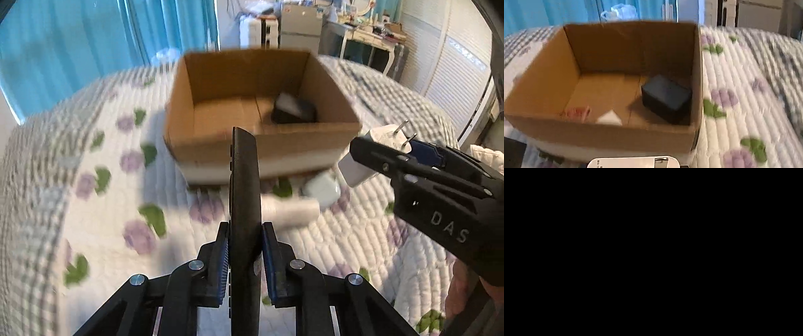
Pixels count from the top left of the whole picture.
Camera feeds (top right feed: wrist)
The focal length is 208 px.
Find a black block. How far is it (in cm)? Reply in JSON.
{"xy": [666, 98], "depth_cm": 27.6}
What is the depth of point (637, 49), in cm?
32.2
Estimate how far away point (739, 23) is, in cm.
141.0
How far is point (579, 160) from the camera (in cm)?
25.2
